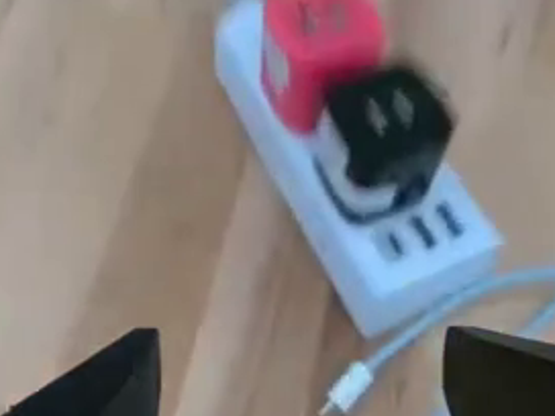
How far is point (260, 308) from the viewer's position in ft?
0.801

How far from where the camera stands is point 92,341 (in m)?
0.236

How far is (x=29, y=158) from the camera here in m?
0.274

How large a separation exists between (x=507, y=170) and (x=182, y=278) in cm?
13.9

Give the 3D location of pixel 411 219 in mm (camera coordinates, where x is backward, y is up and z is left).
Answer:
(-220, -4, -43)

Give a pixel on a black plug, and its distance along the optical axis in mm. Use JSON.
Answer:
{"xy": [386, 123], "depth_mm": 192}

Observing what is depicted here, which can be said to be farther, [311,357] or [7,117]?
[7,117]

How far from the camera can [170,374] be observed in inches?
9.08

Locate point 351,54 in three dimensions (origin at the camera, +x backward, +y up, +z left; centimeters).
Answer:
(-20.5, 4.6, -2.2)

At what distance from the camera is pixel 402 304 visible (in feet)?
0.734

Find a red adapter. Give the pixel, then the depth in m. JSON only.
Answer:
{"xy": [319, 21], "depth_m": 0.210}

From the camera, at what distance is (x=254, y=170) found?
0.275 meters

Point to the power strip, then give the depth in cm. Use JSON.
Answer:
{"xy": [402, 276], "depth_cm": 21.2}

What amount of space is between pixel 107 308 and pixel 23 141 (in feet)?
0.288

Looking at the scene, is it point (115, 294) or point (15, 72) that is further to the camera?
point (15, 72)

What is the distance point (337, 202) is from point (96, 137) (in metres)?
0.120

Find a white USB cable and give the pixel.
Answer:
[507,278]

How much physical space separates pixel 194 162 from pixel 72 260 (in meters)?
0.064

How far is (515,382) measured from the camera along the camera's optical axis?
8.7 cm

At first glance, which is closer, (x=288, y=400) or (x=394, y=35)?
(x=288, y=400)

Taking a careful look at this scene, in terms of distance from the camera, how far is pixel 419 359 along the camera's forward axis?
0.236 meters
